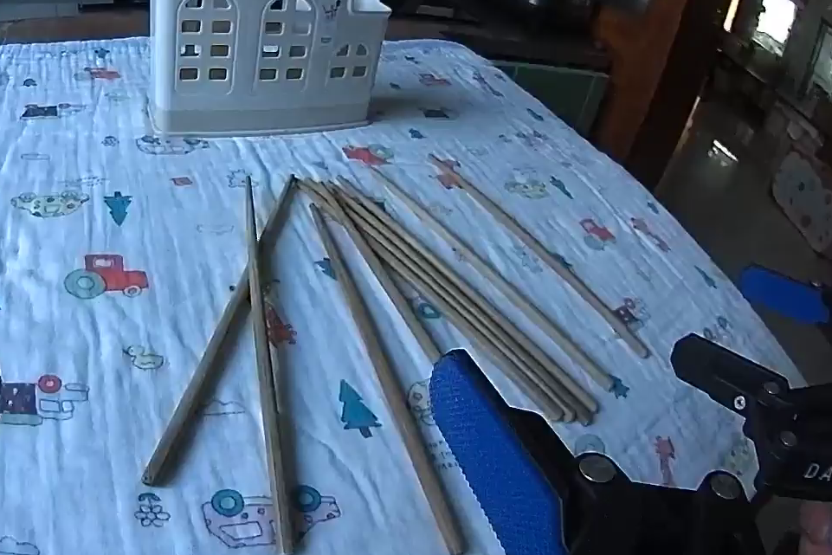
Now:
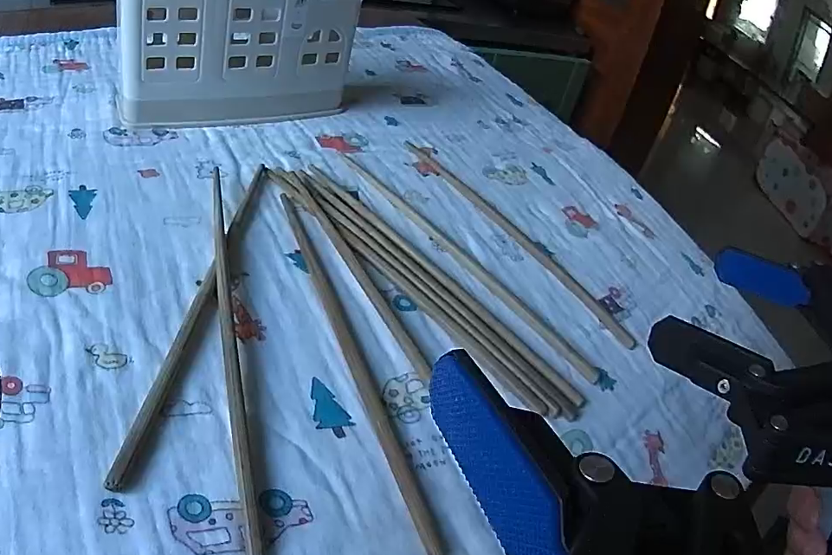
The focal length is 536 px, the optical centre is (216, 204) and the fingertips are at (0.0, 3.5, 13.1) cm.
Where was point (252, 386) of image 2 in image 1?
[284, 388]
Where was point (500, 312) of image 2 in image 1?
[519, 321]
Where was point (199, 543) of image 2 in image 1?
[232, 536]
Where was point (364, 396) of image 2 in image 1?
[389, 398]
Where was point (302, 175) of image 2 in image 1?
[330, 185]
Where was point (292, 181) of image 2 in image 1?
[320, 191]
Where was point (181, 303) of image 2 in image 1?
[215, 307]
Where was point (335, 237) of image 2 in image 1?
[362, 246]
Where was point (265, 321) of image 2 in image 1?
[295, 326]
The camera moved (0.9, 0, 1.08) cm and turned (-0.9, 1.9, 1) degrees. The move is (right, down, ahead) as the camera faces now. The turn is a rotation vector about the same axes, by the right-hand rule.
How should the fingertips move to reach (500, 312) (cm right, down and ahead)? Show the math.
Same point in image 1: (519, 321)
Lens distortion: too large to triangulate
Depth ≈ 28.0 cm
Right of the camera ≈ 16.8 cm
Down from the camera ≈ 6.3 cm
From the fingertips = (right, down, depth) − fingertips = (16.8, 6.3, 28.0) − (0.0, 3.5, 13.1) = (16.8, 2.8, 14.9) cm
Between the fingers? no
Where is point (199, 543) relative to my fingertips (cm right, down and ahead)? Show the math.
Same point in image 1: (232, 536)
Lens distortion: too large to triangulate
Depth ≈ 17.6 cm
Right of the camera ≈ -0.7 cm
Down from the camera ≈ 13.0 cm
From the fingertips = (right, down, depth) − fingertips = (-0.7, 13.0, 17.6) − (0.0, 3.5, 13.1) = (-0.7, 9.5, 4.5) cm
Between the fingers? no
